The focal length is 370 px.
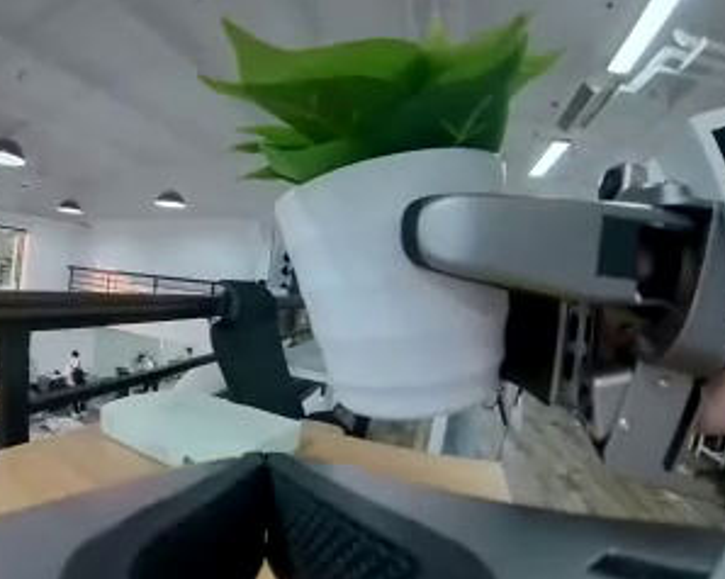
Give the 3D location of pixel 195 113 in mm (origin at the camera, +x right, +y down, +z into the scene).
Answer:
(-2310, -2610, 4573)

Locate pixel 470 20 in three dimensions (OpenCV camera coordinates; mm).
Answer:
(1052, -2254, 2786)

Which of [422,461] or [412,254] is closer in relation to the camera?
[412,254]

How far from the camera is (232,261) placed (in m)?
6.175

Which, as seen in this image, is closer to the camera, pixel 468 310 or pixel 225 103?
pixel 468 310

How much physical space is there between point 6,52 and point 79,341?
5.591 meters

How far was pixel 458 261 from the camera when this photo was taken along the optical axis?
121mm

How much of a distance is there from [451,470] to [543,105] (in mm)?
4532

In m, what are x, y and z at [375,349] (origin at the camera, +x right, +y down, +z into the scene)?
(0.005, 0.023, 0.143)

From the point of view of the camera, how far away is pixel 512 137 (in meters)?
4.793

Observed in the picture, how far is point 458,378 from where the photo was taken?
0.475 ft

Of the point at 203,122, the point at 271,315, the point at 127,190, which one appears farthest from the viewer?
the point at 127,190

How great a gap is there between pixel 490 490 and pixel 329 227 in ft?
2.250

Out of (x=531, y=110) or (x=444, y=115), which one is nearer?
(x=444, y=115)

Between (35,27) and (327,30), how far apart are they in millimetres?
3095

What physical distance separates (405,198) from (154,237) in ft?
23.485

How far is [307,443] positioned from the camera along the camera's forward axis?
2.442 ft

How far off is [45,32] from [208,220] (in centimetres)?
418.9

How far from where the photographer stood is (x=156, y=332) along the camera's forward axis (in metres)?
5.906

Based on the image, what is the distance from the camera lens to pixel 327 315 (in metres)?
0.150

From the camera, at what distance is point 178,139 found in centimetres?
528.9

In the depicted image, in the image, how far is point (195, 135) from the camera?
521.4cm

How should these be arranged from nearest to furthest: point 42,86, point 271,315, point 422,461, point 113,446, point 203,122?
point 113,446 → point 422,461 → point 271,315 → point 42,86 → point 203,122
